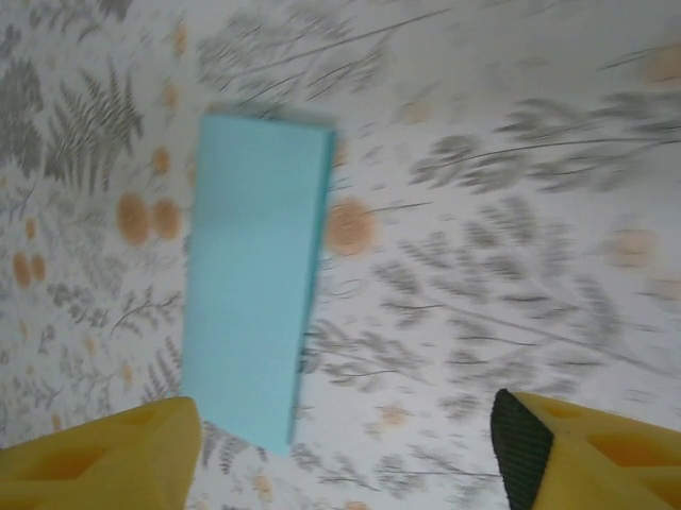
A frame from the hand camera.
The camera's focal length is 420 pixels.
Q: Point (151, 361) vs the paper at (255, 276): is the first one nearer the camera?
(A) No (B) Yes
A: A
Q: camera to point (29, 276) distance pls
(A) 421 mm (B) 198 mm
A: A
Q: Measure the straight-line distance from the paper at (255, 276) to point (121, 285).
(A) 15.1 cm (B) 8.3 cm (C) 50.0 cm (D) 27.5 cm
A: A
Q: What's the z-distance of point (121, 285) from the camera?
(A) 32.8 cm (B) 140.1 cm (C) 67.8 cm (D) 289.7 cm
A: A
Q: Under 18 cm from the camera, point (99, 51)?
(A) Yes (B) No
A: B
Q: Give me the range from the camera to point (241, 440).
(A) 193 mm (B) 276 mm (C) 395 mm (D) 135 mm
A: B
